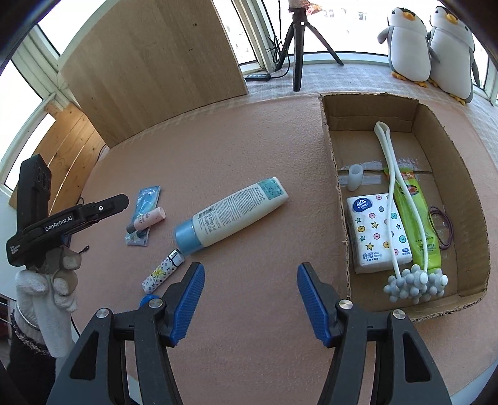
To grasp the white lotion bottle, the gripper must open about 0.043 metres.
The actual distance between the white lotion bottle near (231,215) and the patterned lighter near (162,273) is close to 0.124 metres.
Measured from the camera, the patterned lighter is 0.230 metres away.
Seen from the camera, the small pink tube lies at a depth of 0.265 metres.
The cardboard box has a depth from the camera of 0.156 metres.
